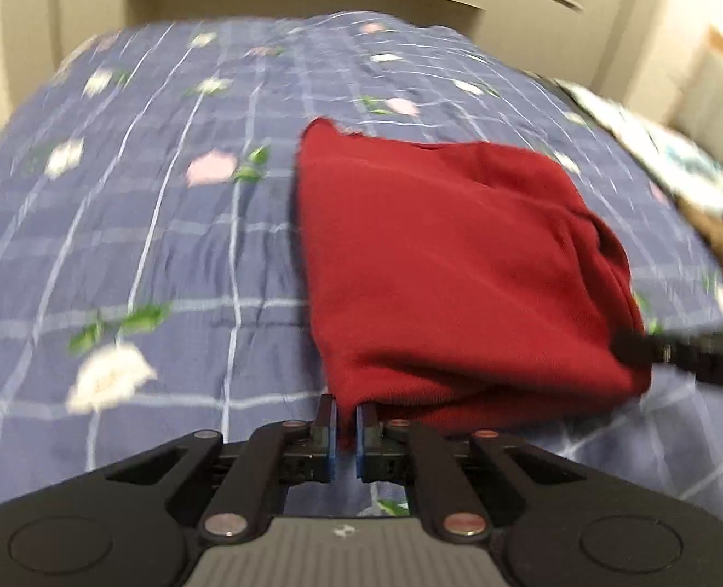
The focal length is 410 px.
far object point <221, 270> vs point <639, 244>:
Point <639, 244>
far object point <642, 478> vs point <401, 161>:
Point <401, 161>
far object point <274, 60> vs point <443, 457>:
Point <274, 60>
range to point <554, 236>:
214 millimetres
